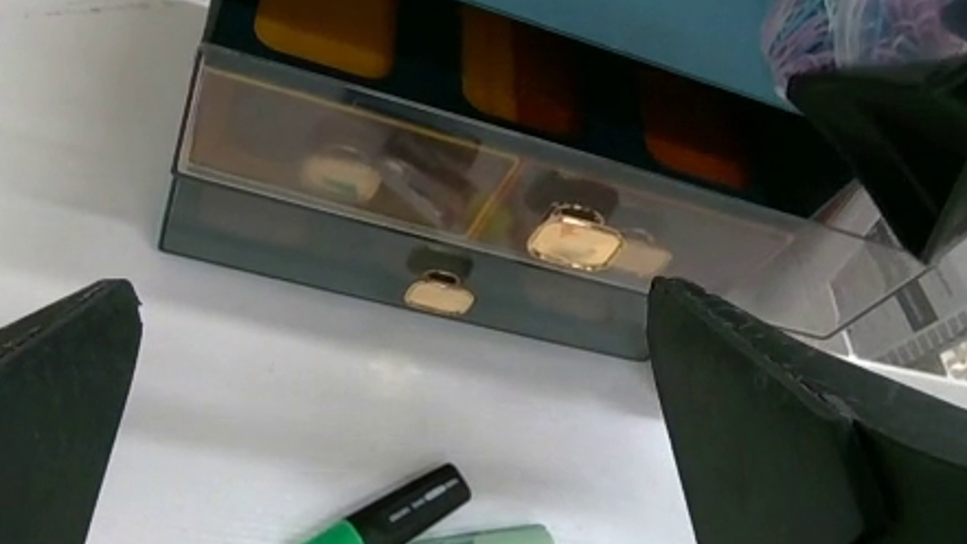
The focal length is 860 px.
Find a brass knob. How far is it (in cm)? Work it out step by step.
Position in the image: (441, 295)
Edge pixels: (411, 285), (475, 301)
Size in pixels = √((475 − 411)² + (301 − 285)²) = 66 px
Real size ≈ 3.8 cm
Distance = focal length × real size ÷ size in pixels = 860 × 3.8 ÷ 66 = 49.5 cm
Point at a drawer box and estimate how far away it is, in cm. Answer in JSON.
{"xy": [485, 102], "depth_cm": 44.0}
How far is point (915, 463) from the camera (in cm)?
6.9
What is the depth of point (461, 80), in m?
0.443
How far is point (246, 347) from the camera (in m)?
0.482
